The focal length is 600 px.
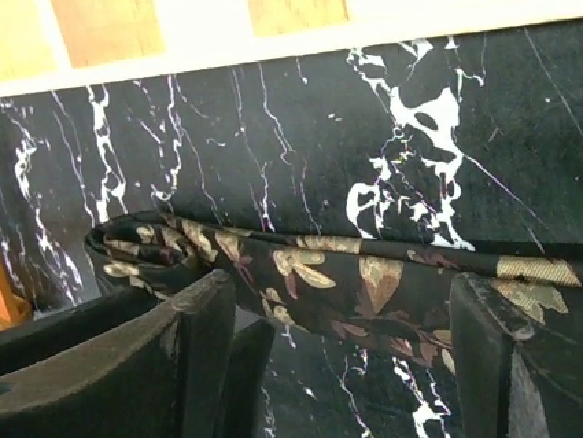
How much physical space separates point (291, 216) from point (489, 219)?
9.9 centimetres

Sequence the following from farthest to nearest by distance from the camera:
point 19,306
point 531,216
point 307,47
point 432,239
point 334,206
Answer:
point 19,306 > point 334,206 > point 432,239 > point 531,216 > point 307,47

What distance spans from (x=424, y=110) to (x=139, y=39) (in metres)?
0.136

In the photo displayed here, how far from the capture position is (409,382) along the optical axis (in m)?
0.258

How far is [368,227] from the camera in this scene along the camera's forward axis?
0.788 feet

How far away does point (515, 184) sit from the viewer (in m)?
0.188

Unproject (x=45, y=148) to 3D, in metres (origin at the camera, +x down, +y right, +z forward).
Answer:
(-0.047, -0.161, 0.419)

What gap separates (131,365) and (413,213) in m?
0.150

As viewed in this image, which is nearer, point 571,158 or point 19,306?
point 571,158

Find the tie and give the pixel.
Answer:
(364,278)

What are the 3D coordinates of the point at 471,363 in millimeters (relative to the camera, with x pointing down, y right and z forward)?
(29, 37, 118)

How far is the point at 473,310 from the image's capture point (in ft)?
0.378

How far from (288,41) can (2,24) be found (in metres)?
0.237

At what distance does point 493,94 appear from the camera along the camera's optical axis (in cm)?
18.1

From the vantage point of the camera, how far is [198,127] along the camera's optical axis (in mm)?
294

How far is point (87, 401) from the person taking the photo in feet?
0.251

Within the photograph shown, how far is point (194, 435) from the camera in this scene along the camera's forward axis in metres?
0.119

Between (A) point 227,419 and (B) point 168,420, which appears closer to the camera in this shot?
(B) point 168,420
